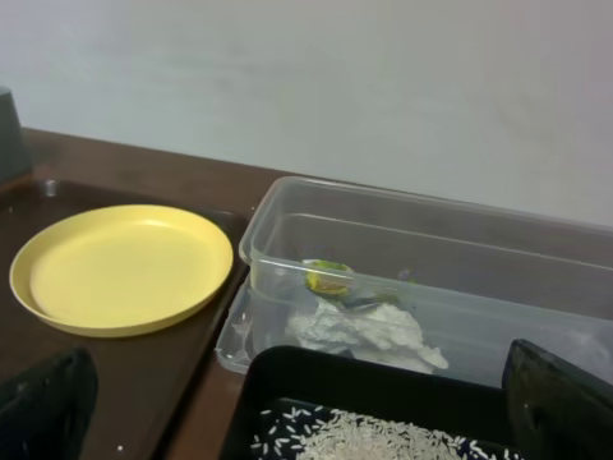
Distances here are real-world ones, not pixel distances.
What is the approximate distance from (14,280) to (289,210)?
23.0 cm

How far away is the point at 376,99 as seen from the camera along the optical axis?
0.548m

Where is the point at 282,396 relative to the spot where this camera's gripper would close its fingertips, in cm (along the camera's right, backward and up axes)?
(-1.2, -18.5, -7.8)

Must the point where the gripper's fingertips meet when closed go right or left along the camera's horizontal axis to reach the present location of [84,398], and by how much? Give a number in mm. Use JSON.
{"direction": "left", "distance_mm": 47}

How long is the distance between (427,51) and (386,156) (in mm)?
141

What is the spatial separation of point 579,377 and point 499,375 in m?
0.237

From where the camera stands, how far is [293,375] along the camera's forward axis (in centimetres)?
27.3

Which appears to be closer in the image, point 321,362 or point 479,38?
point 321,362

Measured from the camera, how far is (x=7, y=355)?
28.2 centimetres

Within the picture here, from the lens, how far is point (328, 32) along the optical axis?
0.519 m

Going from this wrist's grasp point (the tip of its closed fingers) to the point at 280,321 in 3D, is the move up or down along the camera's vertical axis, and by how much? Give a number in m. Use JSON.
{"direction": "down", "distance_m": 0.030}

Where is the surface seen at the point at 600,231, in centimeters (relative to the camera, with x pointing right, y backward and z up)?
(23.5, -33.7, -0.2)

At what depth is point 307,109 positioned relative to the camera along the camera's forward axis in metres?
0.570

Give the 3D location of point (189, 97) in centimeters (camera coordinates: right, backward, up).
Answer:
(-16.9, -59.1, 19.1)

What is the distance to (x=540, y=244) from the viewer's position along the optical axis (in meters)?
0.347

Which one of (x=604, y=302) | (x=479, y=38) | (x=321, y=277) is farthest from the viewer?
(x=479, y=38)

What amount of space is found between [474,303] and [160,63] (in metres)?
0.524

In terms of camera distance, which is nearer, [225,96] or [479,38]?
[479,38]

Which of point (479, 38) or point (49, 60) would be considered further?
point (49, 60)

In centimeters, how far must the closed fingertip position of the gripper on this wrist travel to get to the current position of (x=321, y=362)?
17.9

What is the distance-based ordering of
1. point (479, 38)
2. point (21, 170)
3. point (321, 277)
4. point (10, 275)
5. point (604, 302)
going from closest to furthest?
point (321, 277) → point (10, 275) → point (604, 302) → point (479, 38) → point (21, 170)

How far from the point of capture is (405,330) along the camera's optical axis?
0.277m

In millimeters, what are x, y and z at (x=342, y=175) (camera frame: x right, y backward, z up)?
(53, -608, 79)

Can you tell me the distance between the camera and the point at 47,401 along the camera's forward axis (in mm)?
80

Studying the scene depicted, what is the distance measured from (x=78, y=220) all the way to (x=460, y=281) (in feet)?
1.228

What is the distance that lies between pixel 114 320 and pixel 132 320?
14 mm

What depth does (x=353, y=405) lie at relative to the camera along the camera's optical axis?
276mm
